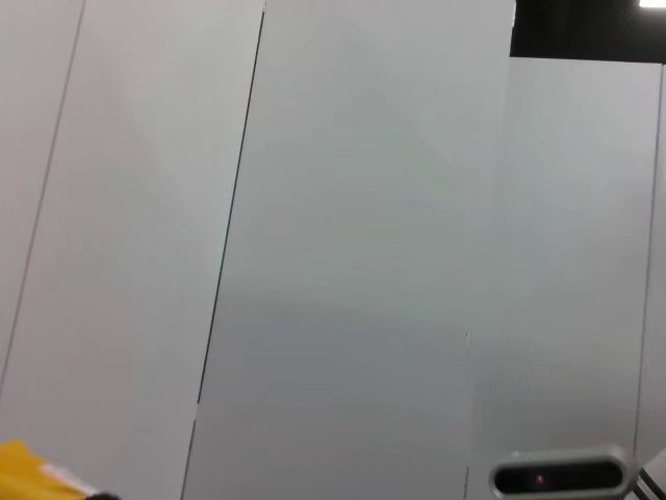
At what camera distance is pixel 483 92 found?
3.057 feet

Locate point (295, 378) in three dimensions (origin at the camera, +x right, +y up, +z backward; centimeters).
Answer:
(-4.3, -17.5, -88.2)

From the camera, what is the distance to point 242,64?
0.947 m

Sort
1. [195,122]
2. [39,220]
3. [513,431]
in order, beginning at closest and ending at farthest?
[39,220] → [195,122] → [513,431]

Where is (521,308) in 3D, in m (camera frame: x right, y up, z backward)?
(0.410, -0.118, -1.333)

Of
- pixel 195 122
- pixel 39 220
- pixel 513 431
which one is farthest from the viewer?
pixel 513 431

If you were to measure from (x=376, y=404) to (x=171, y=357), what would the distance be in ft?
0.926

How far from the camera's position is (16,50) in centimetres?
53.5

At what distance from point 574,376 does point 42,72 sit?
1134mm

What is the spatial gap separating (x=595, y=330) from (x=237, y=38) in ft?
3.010

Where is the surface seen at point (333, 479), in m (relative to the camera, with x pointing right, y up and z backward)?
(0.010, -0.306, -0.858)

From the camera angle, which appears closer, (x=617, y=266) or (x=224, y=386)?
(x=224, y=386)

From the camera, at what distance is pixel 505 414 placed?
129.4 centimetres

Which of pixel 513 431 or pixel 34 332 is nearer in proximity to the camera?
pixel 34 332

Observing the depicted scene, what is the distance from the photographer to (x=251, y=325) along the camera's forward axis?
898 mm

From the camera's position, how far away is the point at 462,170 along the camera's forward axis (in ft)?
3.002

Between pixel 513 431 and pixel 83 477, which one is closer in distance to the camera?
pixel 83 477

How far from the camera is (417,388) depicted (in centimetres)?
87.0

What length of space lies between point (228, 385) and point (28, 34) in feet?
1.698

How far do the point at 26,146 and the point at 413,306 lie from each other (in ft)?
1.754

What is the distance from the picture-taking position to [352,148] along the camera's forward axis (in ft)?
3.054

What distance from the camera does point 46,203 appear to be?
58.2 cm

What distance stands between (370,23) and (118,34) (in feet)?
1.400
